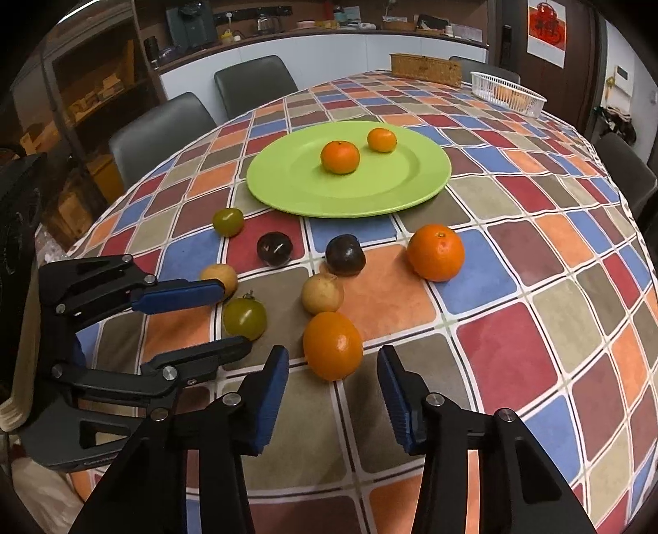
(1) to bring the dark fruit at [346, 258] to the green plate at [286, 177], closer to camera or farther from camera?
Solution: farther
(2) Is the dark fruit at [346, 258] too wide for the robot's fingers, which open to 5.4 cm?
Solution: No.
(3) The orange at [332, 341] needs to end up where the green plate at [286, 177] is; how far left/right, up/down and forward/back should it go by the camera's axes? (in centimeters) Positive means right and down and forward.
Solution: [-4.9, -14.3, 13.1]
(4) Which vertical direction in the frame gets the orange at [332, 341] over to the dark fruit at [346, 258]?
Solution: up
